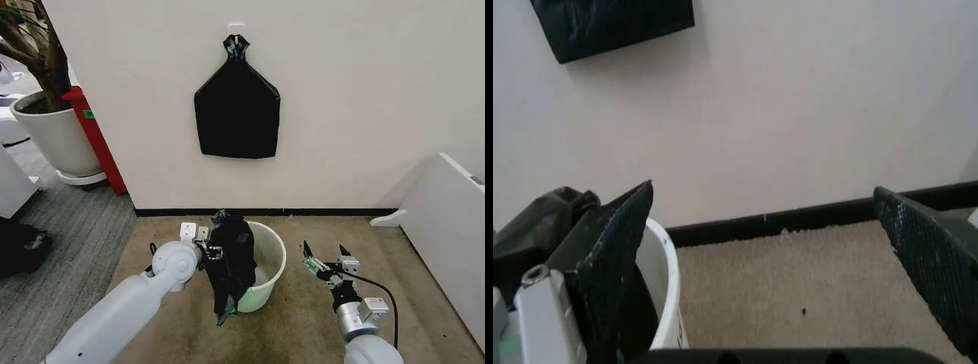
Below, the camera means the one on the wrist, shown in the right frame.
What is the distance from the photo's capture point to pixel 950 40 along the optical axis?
1.502ft

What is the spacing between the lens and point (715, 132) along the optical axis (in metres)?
0.562

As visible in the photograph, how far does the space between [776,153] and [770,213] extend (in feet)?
0.424

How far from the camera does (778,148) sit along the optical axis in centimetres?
56.8

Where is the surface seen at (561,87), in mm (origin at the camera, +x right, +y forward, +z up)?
(-383, 540, 162)

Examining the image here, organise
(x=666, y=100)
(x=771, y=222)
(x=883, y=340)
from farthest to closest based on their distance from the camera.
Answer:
(x=771, y=222)
(x=666, y=100)
(x=883, y=340)

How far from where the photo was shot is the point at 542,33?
1.636ft

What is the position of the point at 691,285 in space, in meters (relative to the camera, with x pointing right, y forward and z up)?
(-0.103, 0.603, -0.187)

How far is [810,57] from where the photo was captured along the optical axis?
0.486 meters

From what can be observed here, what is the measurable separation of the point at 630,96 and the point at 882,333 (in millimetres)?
614

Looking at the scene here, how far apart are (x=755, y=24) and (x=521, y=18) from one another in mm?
470

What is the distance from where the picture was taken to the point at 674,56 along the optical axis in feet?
1.649

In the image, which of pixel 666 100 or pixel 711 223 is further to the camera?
pixel 711 223

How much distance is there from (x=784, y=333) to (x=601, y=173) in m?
0.516

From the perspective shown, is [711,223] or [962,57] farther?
[711,223]

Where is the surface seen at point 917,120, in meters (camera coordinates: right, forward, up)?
(0.397, 0.521, 0.102)

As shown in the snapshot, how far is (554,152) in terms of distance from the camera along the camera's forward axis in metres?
0.605

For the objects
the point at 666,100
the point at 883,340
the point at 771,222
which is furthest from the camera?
the point at 771,222

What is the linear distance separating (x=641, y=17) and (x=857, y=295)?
1.902 feet

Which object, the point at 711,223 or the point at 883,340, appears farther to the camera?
the point at 711,223

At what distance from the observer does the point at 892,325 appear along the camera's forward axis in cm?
44.6

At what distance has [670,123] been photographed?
559 mm

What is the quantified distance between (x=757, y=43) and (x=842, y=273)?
410mm
